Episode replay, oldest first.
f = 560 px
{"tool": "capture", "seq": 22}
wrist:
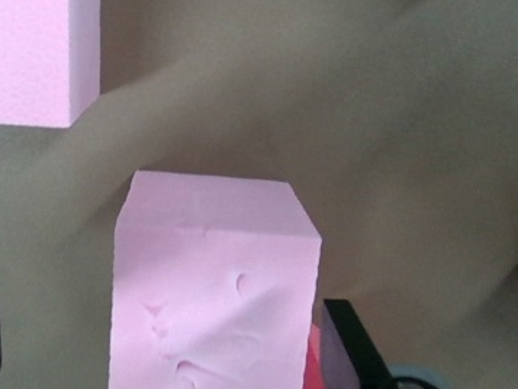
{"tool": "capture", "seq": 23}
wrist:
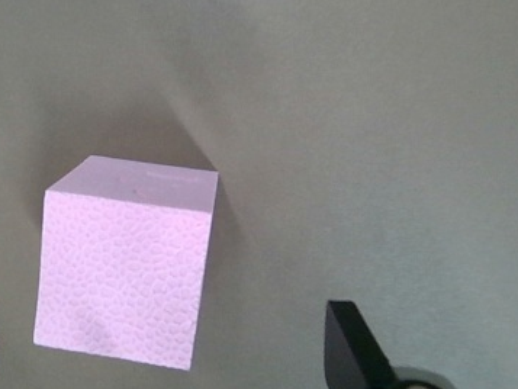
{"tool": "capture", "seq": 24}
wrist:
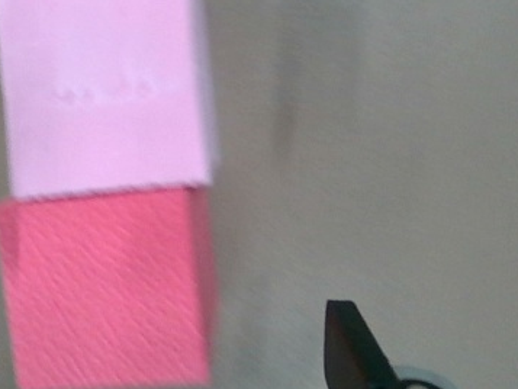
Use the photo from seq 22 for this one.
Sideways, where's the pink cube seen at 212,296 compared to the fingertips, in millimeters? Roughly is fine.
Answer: 16 to the right
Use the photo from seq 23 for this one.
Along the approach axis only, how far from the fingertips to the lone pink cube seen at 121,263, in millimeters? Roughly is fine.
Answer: 38
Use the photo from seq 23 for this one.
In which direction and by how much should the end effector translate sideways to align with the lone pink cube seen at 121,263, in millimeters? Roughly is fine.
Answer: 16 to the left
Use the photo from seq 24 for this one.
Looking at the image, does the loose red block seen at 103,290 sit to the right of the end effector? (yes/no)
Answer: no
